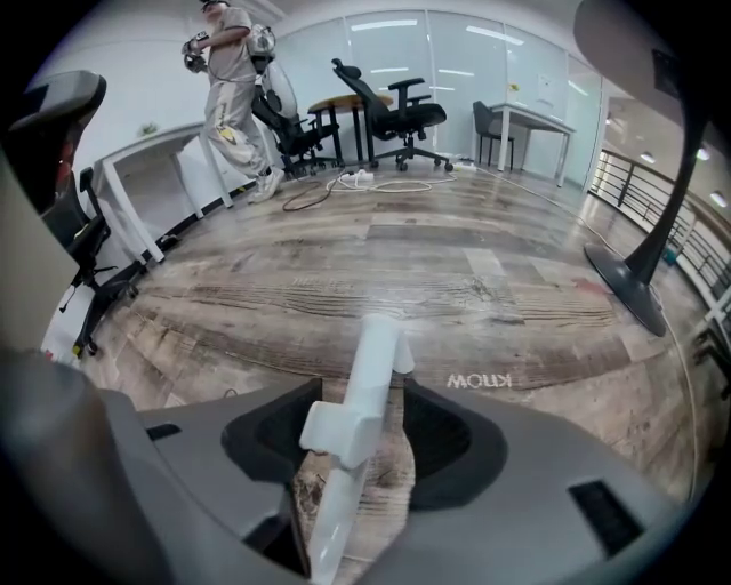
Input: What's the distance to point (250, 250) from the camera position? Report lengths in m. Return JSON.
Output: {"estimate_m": 0.456}
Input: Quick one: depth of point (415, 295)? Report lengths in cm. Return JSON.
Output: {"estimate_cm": 26.5}
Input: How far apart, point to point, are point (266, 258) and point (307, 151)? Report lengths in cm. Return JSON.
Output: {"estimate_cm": 181.1}
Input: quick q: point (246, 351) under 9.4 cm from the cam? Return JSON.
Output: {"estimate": false}
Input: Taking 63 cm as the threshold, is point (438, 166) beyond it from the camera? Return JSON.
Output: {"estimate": true}
